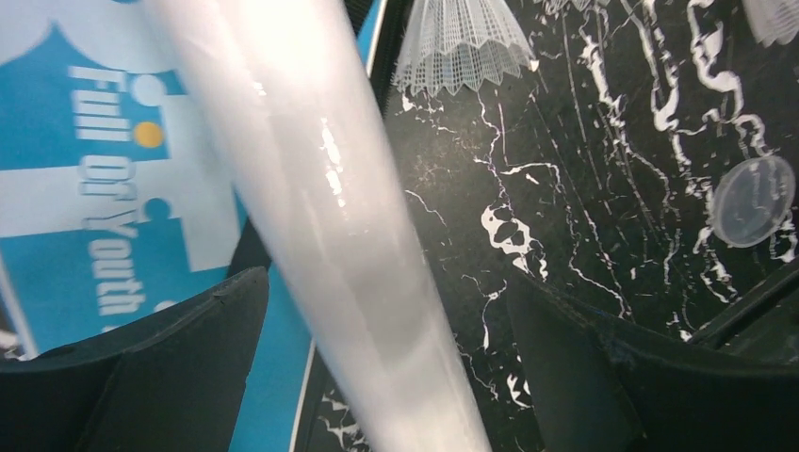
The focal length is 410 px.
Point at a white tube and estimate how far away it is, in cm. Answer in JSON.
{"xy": [273, 74], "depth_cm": 13.4}
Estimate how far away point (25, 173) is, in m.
0.168
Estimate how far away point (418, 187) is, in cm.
23.2
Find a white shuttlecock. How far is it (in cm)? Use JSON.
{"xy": [450, 63], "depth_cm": 21.5}
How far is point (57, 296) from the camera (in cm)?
18.4
